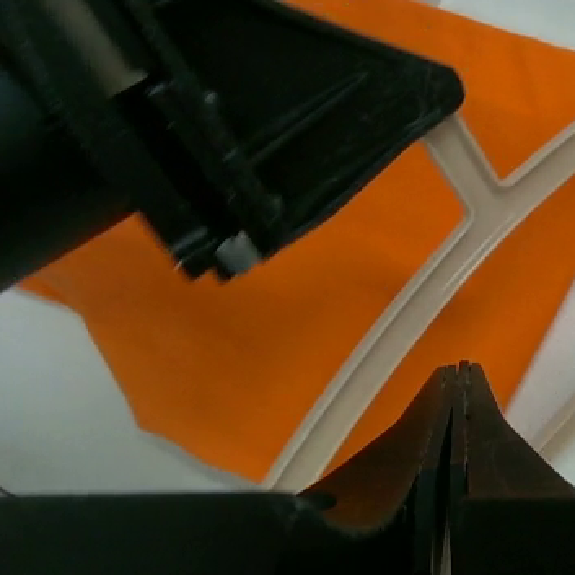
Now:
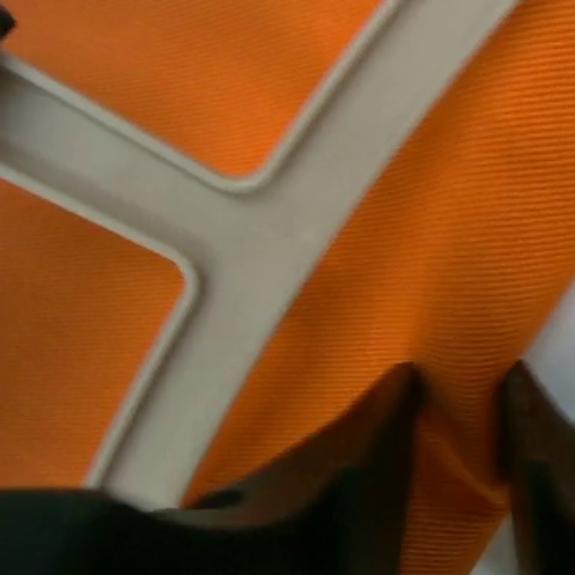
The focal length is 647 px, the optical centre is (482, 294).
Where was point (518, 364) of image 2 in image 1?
on the gripper
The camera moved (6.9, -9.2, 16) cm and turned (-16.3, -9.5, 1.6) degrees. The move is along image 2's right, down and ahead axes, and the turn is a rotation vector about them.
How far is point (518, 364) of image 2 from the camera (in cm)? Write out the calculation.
Same point in image 1: it moves with the camera, so can't triangulate
Estimated depth: about 14.1 cm
